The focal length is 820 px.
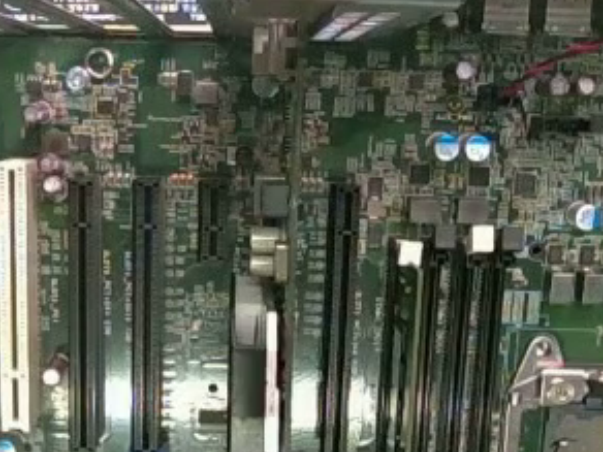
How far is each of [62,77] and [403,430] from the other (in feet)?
0.517

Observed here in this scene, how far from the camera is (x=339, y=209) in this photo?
252mm

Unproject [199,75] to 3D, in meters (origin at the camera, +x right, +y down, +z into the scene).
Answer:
(-0.032, -0.047, 0.251)

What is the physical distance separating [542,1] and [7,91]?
0.533 ft

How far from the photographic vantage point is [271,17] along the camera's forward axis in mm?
176

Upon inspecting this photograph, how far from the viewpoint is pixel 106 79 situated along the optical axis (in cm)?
24.8

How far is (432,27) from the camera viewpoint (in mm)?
253

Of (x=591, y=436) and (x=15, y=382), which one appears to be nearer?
(x=15, y=382)

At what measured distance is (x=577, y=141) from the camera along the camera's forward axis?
0.261 metres

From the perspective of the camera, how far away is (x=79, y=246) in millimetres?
251

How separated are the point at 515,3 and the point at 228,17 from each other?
0.315ft

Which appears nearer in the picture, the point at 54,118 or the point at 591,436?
the point at 54,118

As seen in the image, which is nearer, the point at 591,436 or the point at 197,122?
the point at 197,122

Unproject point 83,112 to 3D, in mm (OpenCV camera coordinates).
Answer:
(-68, -35, 249)

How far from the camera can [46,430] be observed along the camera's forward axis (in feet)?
0.863

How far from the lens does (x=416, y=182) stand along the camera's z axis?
10.23 inches

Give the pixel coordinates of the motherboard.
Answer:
(564, 159)

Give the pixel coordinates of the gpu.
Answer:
(261, 343)

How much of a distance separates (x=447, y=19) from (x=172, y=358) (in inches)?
5.32
